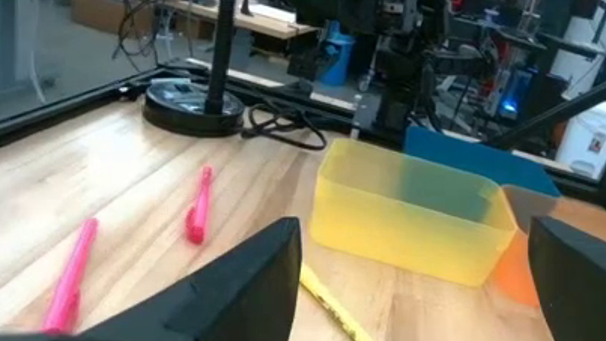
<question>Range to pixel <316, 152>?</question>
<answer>65.9 cm</answer>
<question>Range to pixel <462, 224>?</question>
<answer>40.9 cm</answer>
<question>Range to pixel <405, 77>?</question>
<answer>70.0 cm</answer>
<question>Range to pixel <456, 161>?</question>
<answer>63.0 cm</answer>
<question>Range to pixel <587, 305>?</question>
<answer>7.8 cm</answer>
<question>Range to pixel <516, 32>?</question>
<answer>401.7 cm</answer>
